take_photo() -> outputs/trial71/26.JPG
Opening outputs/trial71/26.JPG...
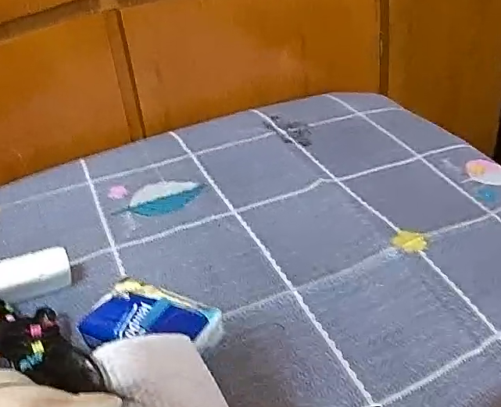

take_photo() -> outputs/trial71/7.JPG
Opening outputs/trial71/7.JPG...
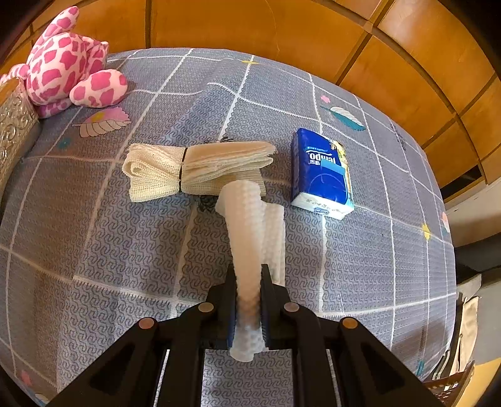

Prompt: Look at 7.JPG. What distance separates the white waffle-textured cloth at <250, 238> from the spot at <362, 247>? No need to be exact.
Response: About 122 mm.

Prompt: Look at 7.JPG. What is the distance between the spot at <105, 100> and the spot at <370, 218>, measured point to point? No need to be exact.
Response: About 315 mm.

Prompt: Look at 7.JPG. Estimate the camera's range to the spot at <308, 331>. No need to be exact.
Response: About 61 mm.

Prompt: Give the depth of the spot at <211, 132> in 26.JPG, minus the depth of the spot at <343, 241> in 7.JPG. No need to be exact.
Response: 367 mm.

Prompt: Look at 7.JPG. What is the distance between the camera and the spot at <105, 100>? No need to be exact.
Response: About 136 mm.

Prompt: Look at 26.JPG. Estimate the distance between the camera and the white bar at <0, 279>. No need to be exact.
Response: About 274 mm.

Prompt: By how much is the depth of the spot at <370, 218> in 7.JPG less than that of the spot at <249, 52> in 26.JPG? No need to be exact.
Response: 394 mm.

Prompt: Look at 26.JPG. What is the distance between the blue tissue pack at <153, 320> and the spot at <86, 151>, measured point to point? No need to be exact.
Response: About 310 mm.

